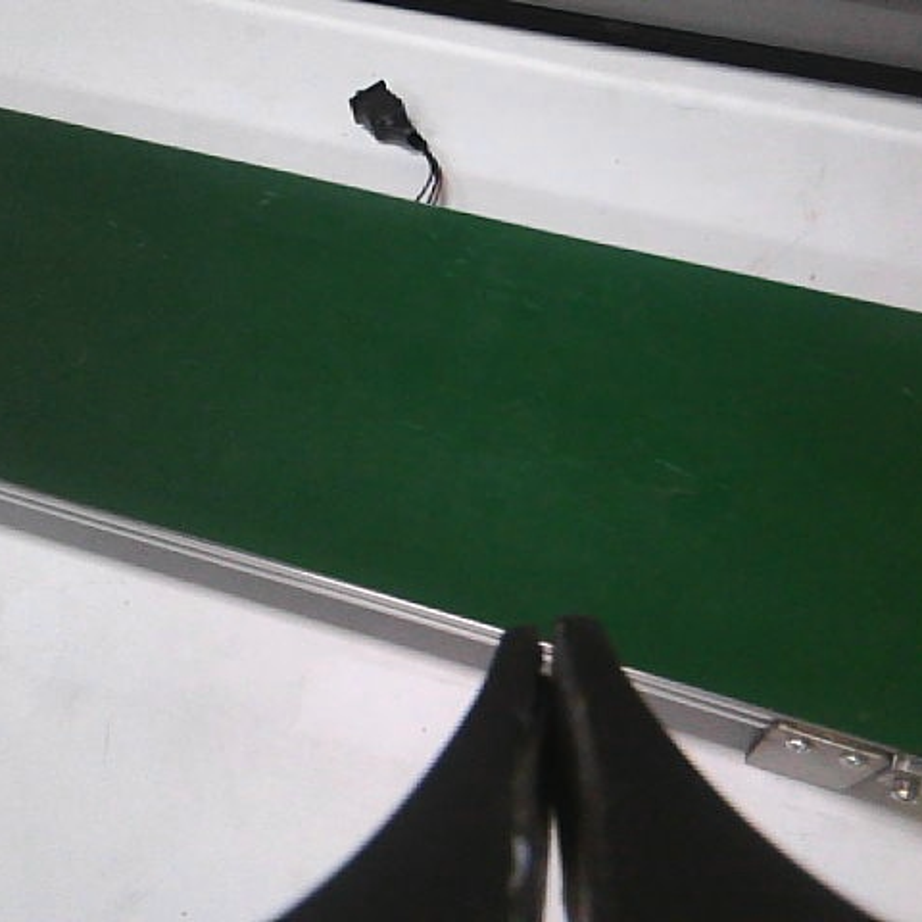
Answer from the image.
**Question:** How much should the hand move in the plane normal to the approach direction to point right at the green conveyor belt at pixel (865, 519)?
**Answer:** 9.7 cm to the right, 5.3 cm down

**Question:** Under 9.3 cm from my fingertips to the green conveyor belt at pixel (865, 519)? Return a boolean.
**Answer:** false

